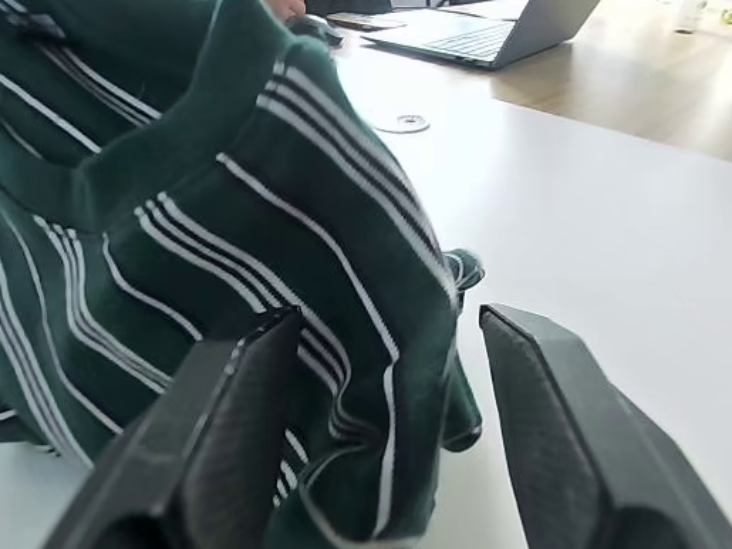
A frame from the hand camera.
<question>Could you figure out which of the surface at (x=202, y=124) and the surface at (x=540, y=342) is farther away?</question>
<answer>the surface at (x=202, y=124)</answer>
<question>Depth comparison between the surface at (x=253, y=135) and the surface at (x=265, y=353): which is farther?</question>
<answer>the surface at (x=253, y=135)</answer>
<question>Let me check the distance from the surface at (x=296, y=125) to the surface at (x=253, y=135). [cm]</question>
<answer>about 1.0 cm</answer>
